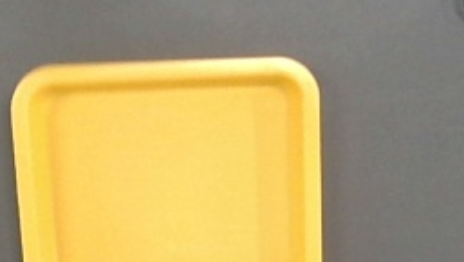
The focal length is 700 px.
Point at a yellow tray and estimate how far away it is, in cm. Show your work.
Pixel: (167, 233)
Edge pixels: (22, 253), (321, 240)
Apparent size = √((321 − 22)² + (253 − 240)²) = 299 px
True size ≈ 26.7 cm
Distance from the camera = focal length × true size ÷ apparent size = 700 × 26.7 ÷ 299 = 62.5 cm
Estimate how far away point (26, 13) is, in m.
0.61
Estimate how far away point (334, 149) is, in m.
0.64
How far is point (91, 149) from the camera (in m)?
0.63
